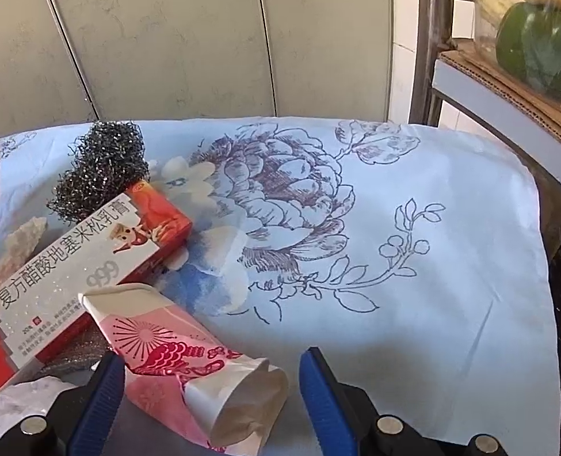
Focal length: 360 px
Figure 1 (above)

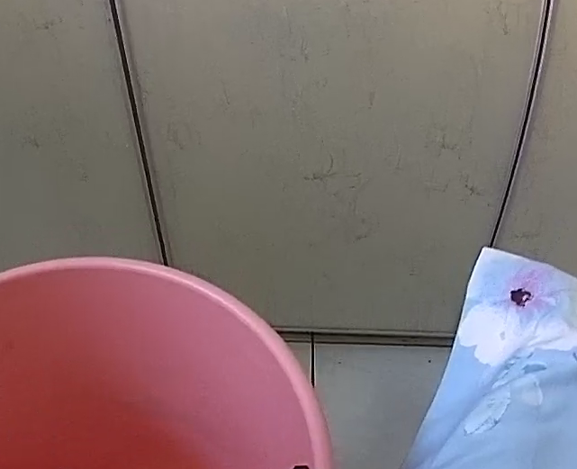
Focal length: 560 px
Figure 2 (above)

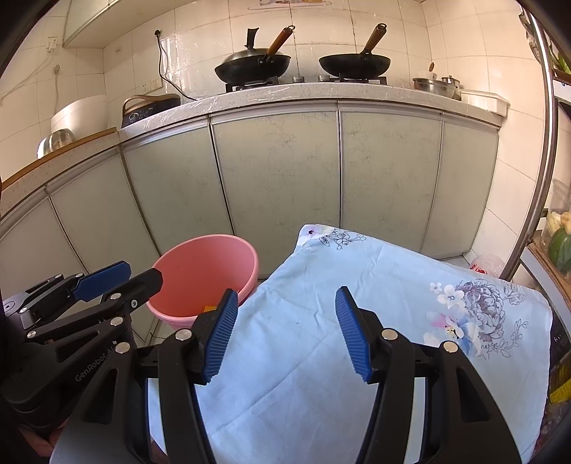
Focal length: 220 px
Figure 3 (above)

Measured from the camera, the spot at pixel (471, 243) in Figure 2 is 65 cm away.
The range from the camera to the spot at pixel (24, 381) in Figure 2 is 27 cm.
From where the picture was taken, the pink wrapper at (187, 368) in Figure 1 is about 11 cm away.
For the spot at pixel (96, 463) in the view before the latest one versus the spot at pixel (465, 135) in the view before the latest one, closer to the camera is the spot at pixel (96, 463) in the view before the latest one.
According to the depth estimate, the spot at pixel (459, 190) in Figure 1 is 20 cm from the camera.
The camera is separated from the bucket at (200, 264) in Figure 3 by 47 cm.
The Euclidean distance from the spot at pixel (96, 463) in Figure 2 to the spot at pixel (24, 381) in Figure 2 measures 9 cm.
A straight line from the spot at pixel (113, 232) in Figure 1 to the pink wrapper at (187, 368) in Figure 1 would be 8 cm long.
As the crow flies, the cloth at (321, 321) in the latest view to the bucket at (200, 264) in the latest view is 31 cm.
